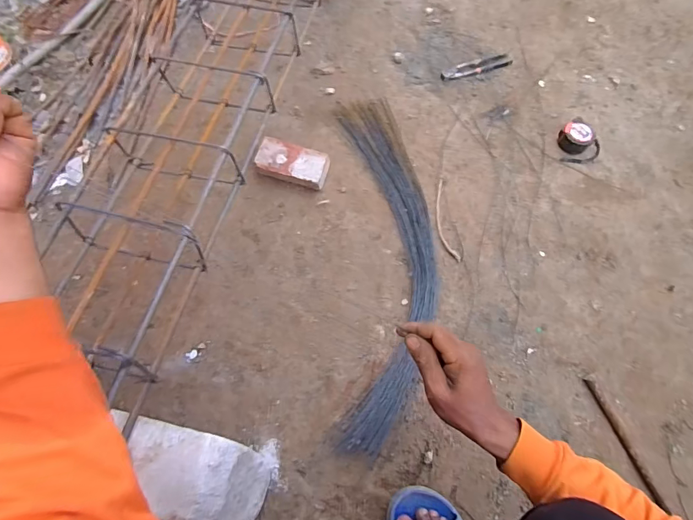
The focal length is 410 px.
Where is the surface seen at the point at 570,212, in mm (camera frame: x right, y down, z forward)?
(503, -107, 886)

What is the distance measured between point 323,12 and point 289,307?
0.917 meters

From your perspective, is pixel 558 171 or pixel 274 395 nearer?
pixel 274 395

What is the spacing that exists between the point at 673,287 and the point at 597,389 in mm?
293

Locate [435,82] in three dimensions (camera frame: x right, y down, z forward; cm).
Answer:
(23.8, -47.3, 107.4)

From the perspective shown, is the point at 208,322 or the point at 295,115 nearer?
the point at 208,322

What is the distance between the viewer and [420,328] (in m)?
0.419

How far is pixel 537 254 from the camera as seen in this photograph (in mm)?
835

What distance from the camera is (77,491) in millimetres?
277

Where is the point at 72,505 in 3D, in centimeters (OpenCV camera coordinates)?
(-17.8, 16.0, 27.4)

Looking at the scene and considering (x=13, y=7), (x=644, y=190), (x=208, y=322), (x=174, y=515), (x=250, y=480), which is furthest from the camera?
(x=13, y=7)

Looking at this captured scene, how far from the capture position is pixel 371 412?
680 mm

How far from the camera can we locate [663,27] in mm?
1169

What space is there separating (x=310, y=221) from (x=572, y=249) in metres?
0.562

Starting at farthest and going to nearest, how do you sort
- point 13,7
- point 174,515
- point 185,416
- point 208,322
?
point 13,7
point 208,322
point 185,416
point 174,515

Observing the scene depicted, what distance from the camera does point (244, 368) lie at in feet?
2.391

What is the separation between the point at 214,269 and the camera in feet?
2.645

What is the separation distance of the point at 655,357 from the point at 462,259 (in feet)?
1.336

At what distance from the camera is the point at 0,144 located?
0.903ft

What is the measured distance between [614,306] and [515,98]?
594 mm

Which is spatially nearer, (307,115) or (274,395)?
(274,395)

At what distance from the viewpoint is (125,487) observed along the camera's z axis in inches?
12.07

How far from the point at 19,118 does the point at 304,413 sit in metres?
0.563
